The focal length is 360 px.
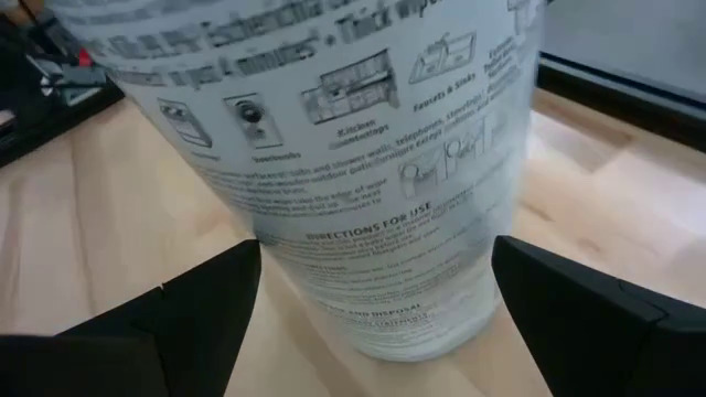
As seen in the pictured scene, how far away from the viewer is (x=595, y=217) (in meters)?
0.194

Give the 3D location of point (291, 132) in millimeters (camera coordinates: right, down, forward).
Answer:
(-10, -11, 63)

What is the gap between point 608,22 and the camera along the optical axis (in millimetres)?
286

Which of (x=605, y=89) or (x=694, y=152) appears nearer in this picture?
(x=694, y=152)

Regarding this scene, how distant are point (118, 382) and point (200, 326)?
0.022m

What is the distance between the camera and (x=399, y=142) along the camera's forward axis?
0.068 meters

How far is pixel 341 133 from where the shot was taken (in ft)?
0.208

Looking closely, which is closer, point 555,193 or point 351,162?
point 351,162

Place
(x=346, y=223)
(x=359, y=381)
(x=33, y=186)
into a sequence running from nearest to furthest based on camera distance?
(x=346, y=223) → (x=359, y=381) → (x=33, y=186)

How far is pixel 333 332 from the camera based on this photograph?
193 millimetres

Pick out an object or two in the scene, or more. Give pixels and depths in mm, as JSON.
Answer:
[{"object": "printed label", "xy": [364, 165], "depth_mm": 69}]

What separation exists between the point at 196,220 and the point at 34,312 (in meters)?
0.134

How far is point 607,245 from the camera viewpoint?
183 mm

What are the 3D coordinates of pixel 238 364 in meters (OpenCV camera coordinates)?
(-0.062, 0.092, 0.196)

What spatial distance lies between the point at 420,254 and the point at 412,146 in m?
0.037

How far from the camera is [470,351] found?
0.557ft

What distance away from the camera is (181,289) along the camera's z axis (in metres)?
0.073

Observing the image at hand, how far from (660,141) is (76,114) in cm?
57.4
